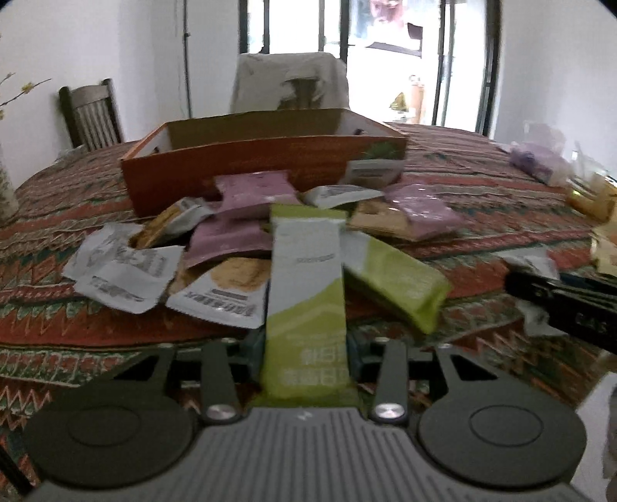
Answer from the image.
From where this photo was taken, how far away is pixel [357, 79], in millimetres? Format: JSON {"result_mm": 3113}
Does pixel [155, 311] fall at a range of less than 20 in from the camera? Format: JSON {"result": true}
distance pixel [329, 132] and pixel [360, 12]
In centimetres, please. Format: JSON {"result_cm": 241.7}
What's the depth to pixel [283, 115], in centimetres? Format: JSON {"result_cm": 46.7}
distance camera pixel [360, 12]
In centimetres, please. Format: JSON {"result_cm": 185.4}
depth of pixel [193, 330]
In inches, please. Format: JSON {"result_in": 6.7}
